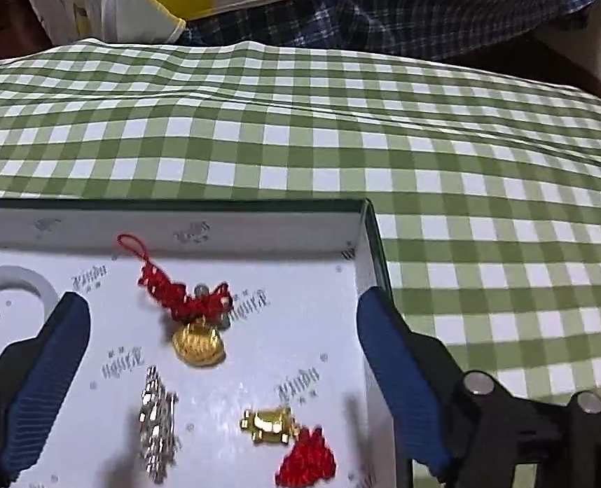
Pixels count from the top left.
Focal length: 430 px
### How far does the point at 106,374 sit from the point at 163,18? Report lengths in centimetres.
34 cm

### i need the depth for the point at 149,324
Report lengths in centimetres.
18 cm

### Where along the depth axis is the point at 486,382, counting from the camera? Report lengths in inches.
3 in

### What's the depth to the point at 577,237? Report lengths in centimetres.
22 cm

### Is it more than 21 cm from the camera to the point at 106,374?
no

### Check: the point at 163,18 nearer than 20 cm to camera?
no

